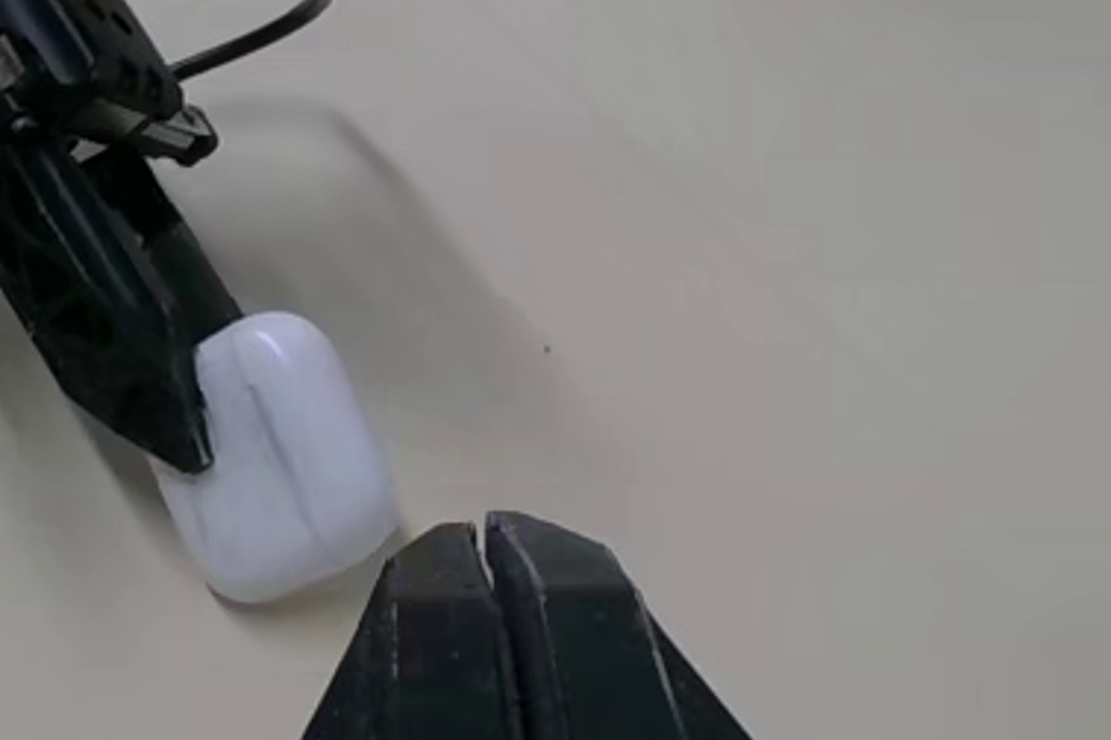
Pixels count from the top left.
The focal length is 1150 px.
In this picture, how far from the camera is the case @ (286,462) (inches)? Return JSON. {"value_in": 8.7}
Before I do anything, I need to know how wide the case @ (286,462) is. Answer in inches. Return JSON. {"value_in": 1.7}
